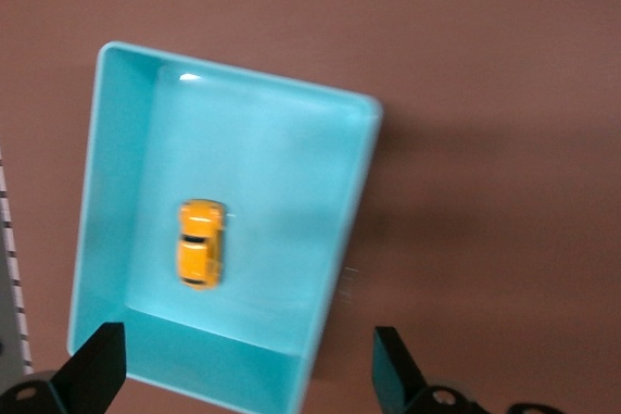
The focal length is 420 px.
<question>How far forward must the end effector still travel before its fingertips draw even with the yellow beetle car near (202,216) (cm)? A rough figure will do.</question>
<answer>About 30 centimeters.</answer>
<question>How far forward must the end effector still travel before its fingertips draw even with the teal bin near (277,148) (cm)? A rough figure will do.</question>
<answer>About 30 centimeters.</answer>
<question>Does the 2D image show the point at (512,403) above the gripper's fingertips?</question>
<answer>No.</answer>
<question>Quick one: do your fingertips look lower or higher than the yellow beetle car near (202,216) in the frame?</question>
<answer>In the frame, the fingertips appear lower than the yellow beetle car near (202,216).</answer>
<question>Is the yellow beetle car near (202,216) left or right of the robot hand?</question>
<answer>Should be left.</answer>
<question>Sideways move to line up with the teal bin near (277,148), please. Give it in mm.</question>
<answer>That's 10 millimeters right.</answer>
